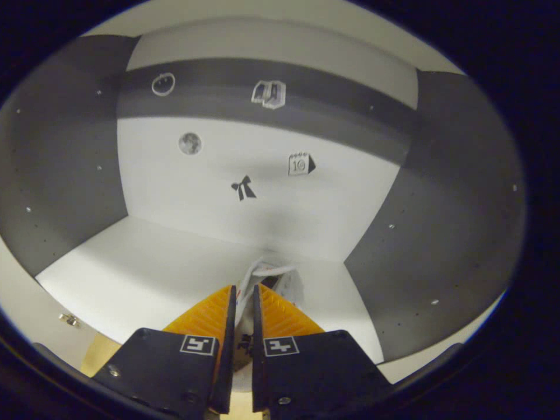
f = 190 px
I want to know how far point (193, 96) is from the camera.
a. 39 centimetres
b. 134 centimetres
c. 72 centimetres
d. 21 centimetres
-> d. 21 centimetres
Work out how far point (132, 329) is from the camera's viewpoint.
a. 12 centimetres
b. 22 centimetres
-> a. 12 centimetres
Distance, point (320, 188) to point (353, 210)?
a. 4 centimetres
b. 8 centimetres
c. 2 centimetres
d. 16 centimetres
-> b. 8 centimetres
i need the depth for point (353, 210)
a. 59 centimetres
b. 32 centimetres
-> b. 32 centimetres
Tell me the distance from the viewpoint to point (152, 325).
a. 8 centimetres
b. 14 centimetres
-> b. 14 centimetres
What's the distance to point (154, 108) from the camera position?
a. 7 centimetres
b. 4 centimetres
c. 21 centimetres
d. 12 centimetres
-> c. 21 centimetres
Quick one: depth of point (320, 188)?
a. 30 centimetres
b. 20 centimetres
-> a. 30 centimetres
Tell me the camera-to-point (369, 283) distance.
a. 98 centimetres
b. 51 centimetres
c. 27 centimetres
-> c. 27 centimetres
